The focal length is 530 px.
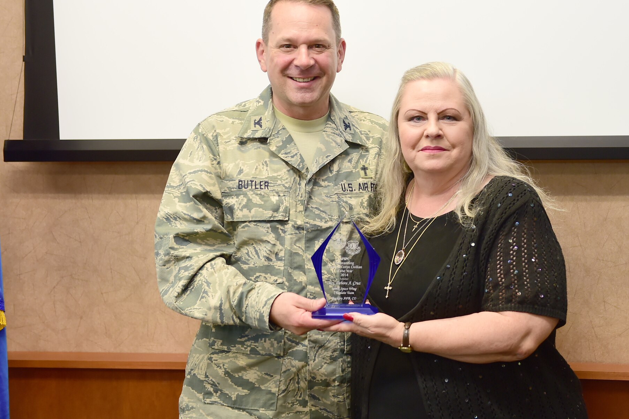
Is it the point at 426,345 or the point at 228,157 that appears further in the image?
the point at 228,157

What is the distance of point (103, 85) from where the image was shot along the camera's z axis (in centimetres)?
219

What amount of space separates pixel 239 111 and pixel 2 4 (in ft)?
4.41

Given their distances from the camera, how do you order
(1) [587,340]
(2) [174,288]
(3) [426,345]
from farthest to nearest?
(1) [587,340], (2) [174,288], (3) [426,345]

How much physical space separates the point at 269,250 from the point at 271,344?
0.87 feet

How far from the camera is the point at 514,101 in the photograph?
2.04m

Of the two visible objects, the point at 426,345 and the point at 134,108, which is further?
the point at 134,108

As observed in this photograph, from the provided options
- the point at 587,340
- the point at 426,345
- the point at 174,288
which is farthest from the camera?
the point at 587,340

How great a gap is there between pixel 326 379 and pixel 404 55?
126 cm

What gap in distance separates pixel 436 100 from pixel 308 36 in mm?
453

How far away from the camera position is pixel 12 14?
7.37ft

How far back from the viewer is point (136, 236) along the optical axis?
7.46ft

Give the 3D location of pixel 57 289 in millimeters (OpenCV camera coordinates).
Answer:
(-1122, 347, 2326)

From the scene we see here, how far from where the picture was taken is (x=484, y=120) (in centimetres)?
142

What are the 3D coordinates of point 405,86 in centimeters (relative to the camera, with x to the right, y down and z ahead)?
(25, -34, 146)

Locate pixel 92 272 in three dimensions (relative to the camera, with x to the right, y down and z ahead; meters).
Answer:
(-0.96, 0.27, 2.30)

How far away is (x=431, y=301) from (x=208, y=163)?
2.46 feet

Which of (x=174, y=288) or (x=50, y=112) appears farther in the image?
(x=50, y=112)

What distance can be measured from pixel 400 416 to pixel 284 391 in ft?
1.22

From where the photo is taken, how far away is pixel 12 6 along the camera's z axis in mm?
2247

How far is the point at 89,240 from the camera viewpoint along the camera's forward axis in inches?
90.4

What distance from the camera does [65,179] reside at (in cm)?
230

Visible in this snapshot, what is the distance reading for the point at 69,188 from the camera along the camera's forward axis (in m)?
2.30
